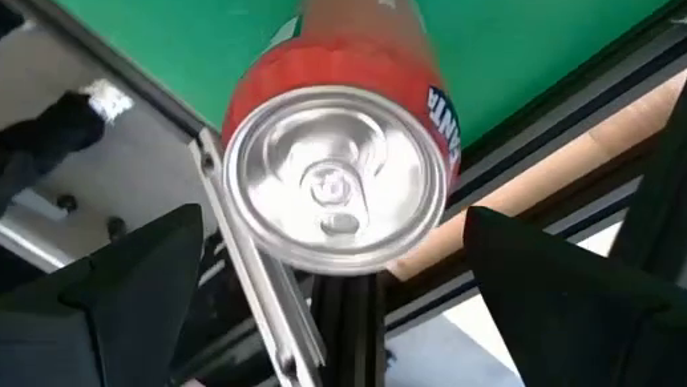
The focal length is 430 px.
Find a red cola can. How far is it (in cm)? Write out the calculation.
Position in the image: (342, 125)
Edge pixels: (223, 171), (445, 90)
Apparent size = √((445 − 223)² + (171 − 90)²) = 236 px
Physical size ≈ 5.9 cm
Distance from the camera = focal length × physical size ÷ apparent size = 430 × 5.9 ÷ 236 = 10.8 cm
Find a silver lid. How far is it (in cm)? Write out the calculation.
Position in the image: (336, 174)
Edge pixels: (254, 236), (414, 119)
Apparent size = √((414 − 254)² + (236 − 119)²) = 198 px
Physical size ≈ 5.2 cm
Distance from the camera = focal length × physical size ÷ apparent size = 430 × 5.2 ÷ 198 = 11.3 cm
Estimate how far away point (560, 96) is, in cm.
20.1
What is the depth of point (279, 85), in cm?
10.0
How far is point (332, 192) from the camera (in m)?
0.11
